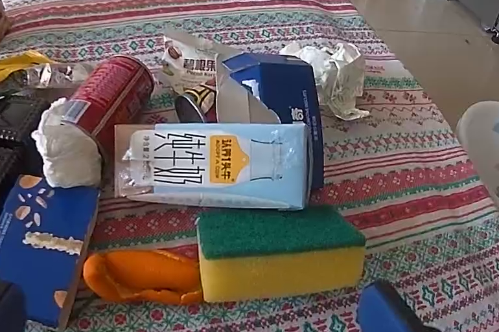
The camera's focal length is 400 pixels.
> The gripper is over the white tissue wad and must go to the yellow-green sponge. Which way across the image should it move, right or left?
right
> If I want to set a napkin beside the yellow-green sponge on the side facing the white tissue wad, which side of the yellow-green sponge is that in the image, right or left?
left
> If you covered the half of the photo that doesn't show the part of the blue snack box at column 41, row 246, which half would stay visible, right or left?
left
